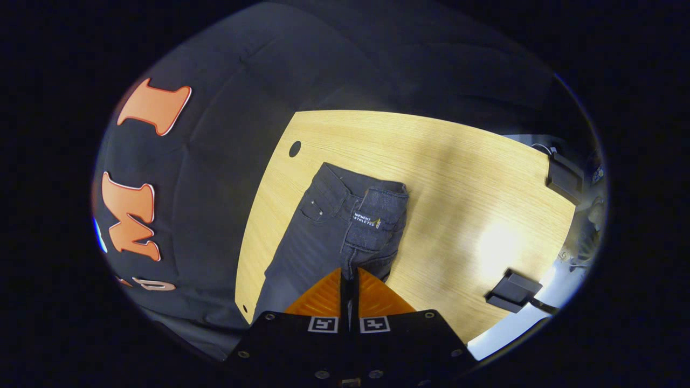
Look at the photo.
depth reading for the table @ (458, 188) (millimetres) = 200
farther target (the spot at (284, 120), the jeans @ (302, 242)) = spot at (284, 120)
additional distance the spot at (225, 215) beyond the spot at (360, 127) (millimetres) = 149
camera range to the waist @ (349, 179) (millimetres) = 310
sensor-to-spot at (443, 168) distance (millimetres) = 217
nearer to lens (the spot at (434, 180) / the spot at (470, 196)) = spot at (470, 196)
